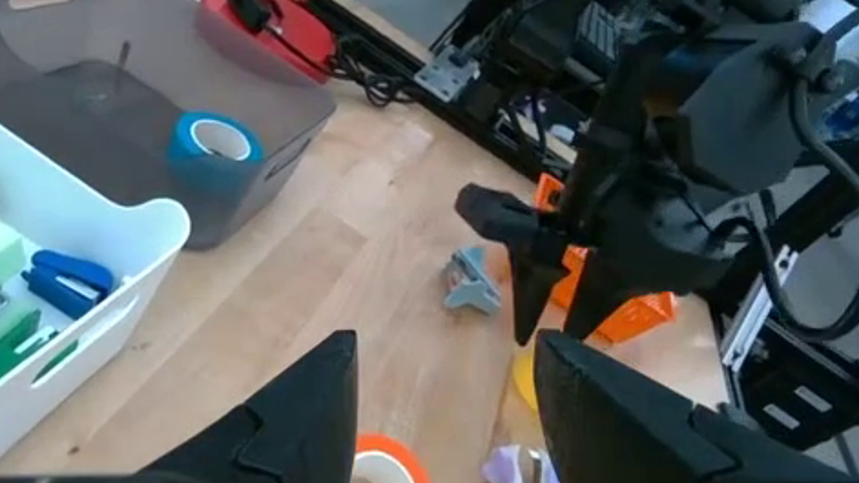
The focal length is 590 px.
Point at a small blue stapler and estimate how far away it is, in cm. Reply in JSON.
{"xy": [70, 283], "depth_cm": 28.6}
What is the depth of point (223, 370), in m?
0.315
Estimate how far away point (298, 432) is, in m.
0.068
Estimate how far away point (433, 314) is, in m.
0.436
